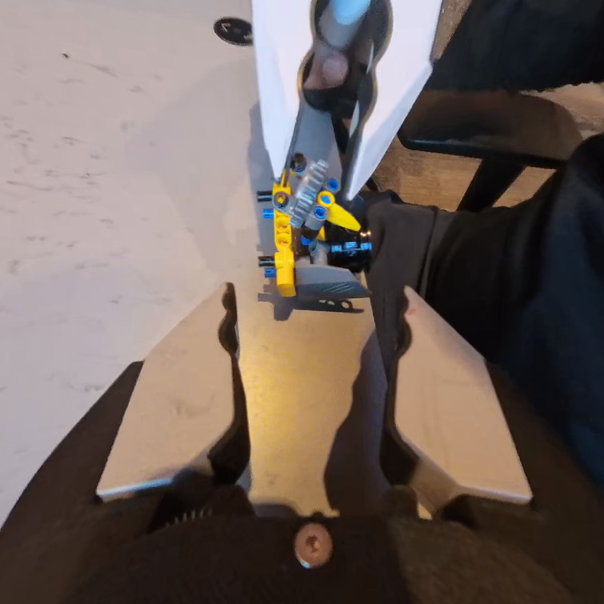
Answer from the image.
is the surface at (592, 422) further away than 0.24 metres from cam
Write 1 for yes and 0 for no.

0

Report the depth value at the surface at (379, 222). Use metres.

Its depth is about 0.337 metres.

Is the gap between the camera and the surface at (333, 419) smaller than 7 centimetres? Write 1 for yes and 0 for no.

0

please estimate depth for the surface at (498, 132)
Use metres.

I'd estimate 0.342 metres.

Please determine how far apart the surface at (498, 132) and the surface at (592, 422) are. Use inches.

~12.0 inches

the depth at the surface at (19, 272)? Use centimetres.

16.0 centimetres or so.

